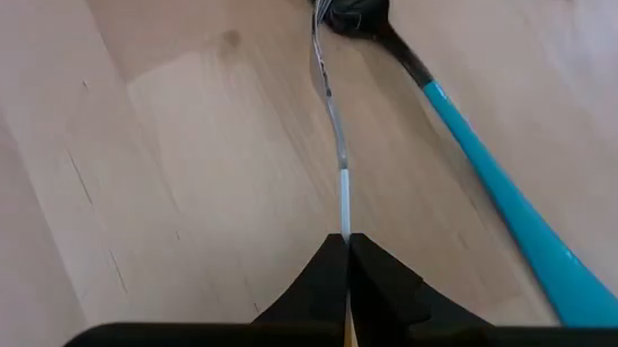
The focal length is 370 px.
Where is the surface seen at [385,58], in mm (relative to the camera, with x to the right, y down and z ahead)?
(27, -41, 132)

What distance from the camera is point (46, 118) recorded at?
13.8cm

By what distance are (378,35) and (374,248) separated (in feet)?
0.258

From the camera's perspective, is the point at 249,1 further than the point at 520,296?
Yes

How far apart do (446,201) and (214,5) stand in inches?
4.37

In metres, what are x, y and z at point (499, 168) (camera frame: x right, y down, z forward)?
(0.063, -0.002, 0.121)

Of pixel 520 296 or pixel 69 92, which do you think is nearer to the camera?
pixel 520 296

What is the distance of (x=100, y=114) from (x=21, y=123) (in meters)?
0.032

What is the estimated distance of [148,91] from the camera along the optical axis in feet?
0.448

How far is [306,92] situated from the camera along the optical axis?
0.132 m

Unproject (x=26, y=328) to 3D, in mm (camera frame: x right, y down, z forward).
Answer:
(-101, 56, 128)

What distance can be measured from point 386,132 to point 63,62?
0.125 m

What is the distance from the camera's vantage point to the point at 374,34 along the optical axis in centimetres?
13.1

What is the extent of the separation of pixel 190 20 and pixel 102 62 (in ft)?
0.122

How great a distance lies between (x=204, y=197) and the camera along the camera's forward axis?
0.130 m

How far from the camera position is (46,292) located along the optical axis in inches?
5.08

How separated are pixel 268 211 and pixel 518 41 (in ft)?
0.349

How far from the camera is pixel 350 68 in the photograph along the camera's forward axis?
132mm

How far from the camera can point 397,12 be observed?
5.26 inches

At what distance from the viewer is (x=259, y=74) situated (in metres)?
0.134
